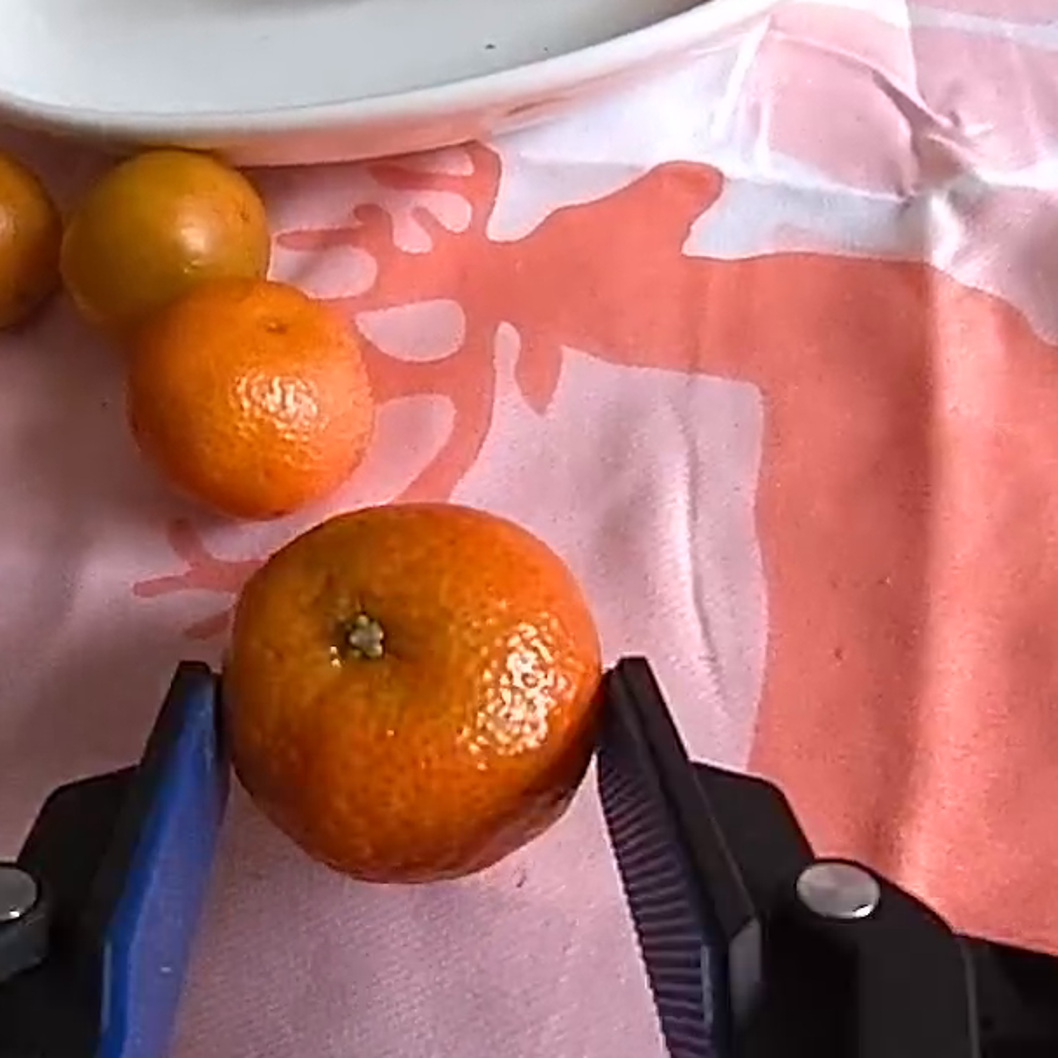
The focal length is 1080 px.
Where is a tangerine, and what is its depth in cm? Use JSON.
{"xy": [412, 684], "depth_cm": 10.6}
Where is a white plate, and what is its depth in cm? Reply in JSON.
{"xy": [110, 0], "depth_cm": 25.5}
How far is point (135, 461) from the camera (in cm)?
18.2
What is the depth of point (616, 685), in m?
0.111
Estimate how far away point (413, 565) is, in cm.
11.4
